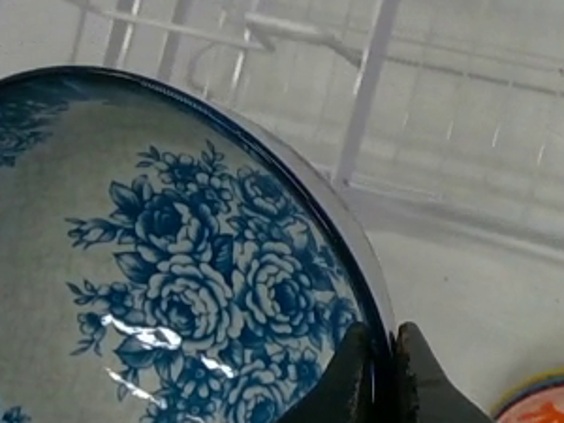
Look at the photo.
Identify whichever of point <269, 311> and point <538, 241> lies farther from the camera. point <538, 241>
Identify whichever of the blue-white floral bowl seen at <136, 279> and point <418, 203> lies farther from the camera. point <418, 203>
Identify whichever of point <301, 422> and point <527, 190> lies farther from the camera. point <527, 190>
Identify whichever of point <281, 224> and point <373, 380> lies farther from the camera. point <281, 224>
